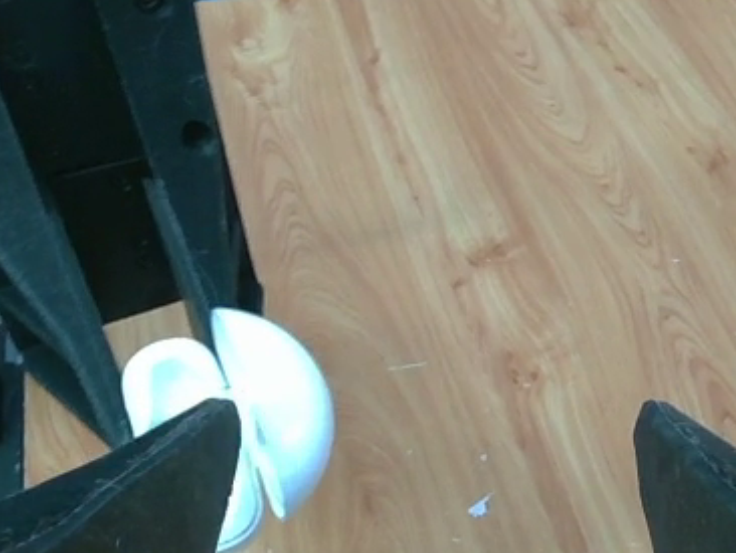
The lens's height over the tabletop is 39 centimetres.
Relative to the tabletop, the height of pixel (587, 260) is 0 centimetres.
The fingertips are 26 centimetres off the tabletop.
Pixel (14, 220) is 26 centimetres above the tabletop.
